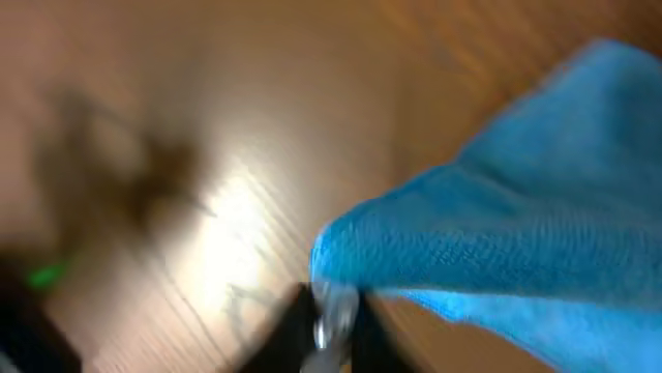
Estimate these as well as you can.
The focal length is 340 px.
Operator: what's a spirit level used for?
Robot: checking if a surface is level or plumb
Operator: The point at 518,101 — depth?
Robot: 8.3 inches
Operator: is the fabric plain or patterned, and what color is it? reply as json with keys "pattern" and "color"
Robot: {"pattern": "plain", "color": "blue"}
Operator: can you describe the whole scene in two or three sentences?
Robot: a folded blue cloth comes in from the right, with its narrow end near what looks like a gripper at the bottom. behind it is a brown, wood-like surface with a bright glare on it. on the left there are blurry dark shapes and a small spot of green.
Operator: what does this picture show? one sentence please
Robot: a blurry close-up of a bright blue cloth above a shiny brown wooden-looking surface, with the tip of a gripper at the bottom edge.
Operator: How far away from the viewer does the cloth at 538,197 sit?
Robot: 7.9 inches
